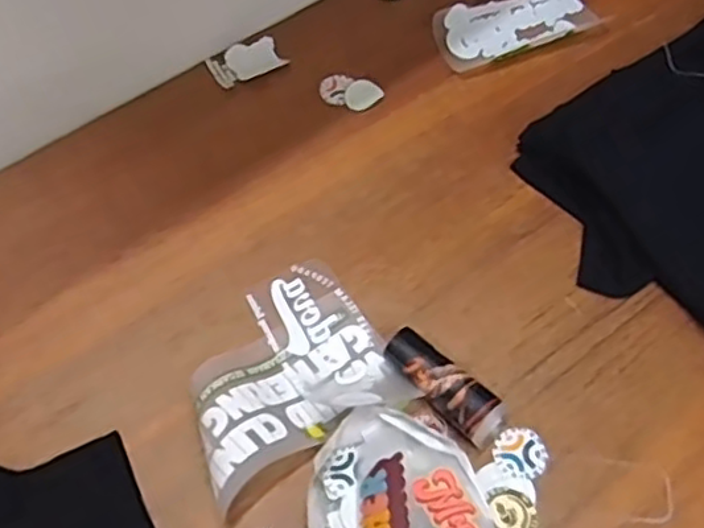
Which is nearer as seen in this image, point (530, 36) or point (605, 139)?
point (605, 139)

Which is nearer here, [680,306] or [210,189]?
[680,306]

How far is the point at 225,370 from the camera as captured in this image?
2.707 feet

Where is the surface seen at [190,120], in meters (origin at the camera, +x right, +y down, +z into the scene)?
(-0.216, -0.193, 1.044)

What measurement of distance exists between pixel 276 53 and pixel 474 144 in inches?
12.67

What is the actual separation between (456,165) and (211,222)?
0.32m

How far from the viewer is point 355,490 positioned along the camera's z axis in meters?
0.76

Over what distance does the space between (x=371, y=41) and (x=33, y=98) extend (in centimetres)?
47.3

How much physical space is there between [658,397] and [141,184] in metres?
0.67

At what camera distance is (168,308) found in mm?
883

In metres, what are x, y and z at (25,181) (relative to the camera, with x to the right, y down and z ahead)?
(-0.402, -0.103, 0.976)

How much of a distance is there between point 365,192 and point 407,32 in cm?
30.7

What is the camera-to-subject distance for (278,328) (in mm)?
872

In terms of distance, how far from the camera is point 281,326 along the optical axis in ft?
2.86

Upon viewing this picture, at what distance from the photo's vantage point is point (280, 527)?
75.9cm

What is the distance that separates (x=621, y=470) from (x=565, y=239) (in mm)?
288

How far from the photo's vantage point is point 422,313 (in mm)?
884

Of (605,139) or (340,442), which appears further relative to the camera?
(605,139)

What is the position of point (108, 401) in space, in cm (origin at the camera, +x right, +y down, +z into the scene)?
(-25.2, 14.3, 82.2)

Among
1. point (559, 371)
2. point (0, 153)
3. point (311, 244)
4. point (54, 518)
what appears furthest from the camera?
point (0, 153)

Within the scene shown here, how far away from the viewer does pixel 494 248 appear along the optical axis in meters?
0.93

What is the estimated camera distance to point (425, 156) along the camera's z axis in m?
0.99

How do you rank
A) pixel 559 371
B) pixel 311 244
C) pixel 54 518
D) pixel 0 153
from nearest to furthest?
pixel 54 518 → pixel 559 371 → pixel 311 244 → pixel 0 153
